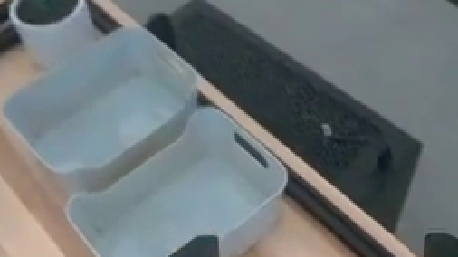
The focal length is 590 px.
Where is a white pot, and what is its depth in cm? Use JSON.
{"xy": [53, 40], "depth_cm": 74.7}
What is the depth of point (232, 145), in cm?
65.9
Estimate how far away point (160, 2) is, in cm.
221.5
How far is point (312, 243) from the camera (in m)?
0.64
